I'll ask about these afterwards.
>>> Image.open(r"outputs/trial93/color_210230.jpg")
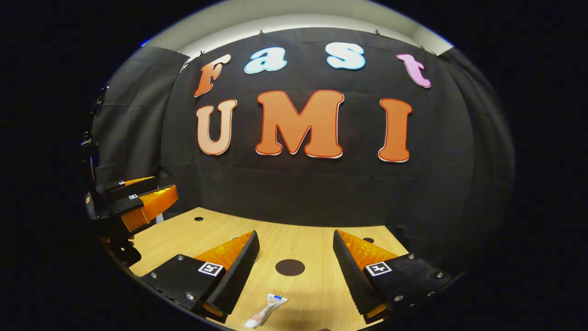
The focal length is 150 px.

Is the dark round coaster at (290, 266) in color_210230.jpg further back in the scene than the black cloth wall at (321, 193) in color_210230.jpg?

No

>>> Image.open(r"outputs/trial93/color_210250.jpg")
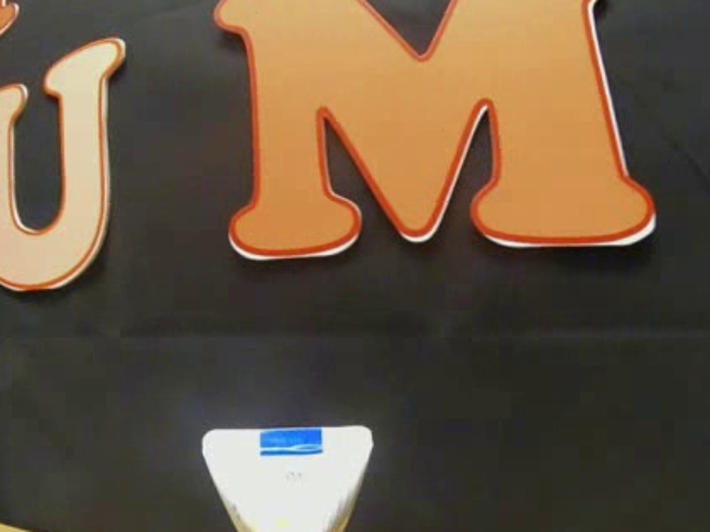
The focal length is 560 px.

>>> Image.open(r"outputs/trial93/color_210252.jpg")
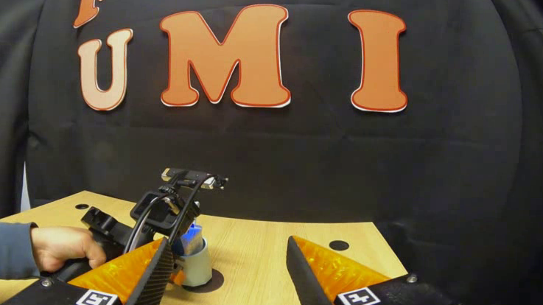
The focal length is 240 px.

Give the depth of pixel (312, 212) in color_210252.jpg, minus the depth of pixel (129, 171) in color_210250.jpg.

13.5 cm

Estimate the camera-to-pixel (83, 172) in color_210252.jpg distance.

About 71.5 cm

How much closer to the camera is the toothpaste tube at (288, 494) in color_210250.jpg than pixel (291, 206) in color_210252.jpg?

49.9 cm

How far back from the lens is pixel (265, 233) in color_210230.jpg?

About 55.7 cm

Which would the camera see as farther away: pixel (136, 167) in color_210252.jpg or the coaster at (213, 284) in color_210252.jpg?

Pixel (136, 167) in color_210252.jpg

